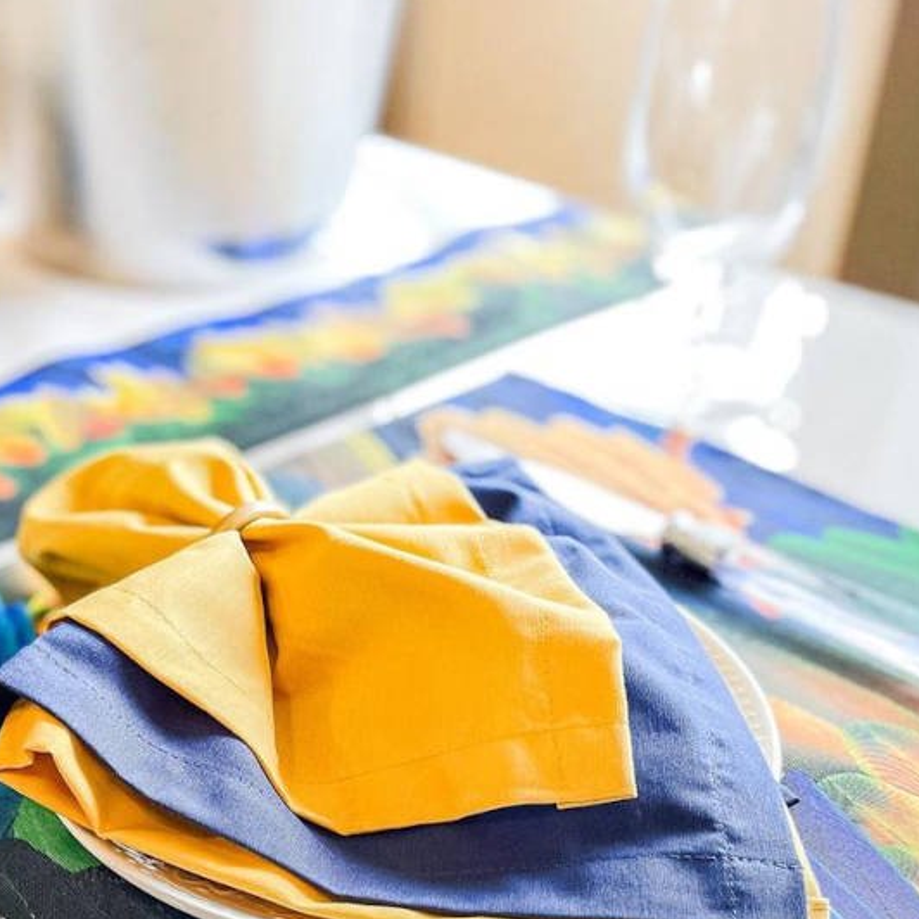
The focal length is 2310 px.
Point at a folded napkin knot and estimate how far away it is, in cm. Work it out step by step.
Position in the image: (344, 633)
Edge pixels: (25, 510), (631, 755)
Span in the image = √((631 - 25)² + (755 - 510)²) = 654 px
True span ≈ 17.2 cm
Distance = focal length · true span / span in the image = 2310 · 17.2 / 654 = 60.8 cm
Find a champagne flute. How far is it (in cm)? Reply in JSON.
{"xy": [738, 130], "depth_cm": 87.2}
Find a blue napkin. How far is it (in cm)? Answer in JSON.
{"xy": [508, 850], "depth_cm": 58.2}
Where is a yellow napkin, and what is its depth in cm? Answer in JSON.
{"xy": [268, 881], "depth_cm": 56.7}
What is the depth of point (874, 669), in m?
0.702
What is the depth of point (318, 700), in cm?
61.1
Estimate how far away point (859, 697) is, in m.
0.689
